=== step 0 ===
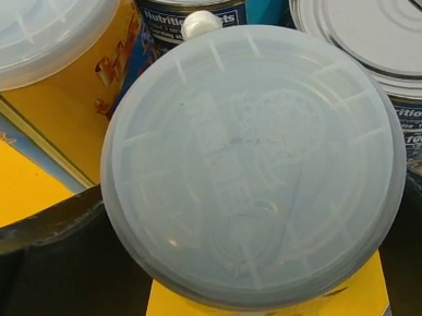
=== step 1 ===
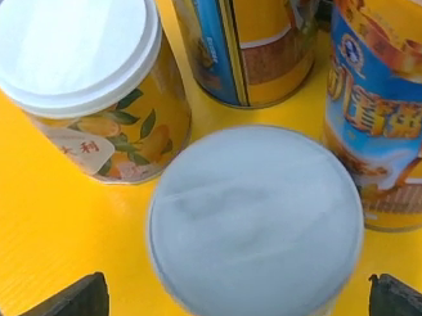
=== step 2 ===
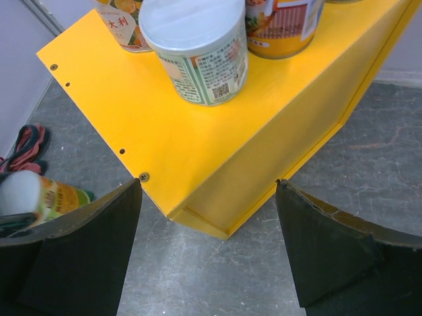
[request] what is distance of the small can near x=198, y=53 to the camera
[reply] 152 mm
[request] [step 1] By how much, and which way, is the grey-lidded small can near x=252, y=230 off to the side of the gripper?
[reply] right: 5 mm
